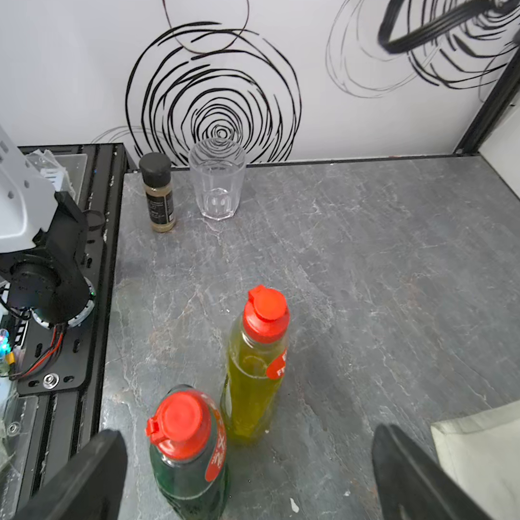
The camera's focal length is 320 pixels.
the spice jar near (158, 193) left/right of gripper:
left
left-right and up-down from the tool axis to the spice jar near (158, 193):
left by 4.9 inches, down by 1.3 inches
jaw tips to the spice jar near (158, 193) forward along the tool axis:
14.2 inches
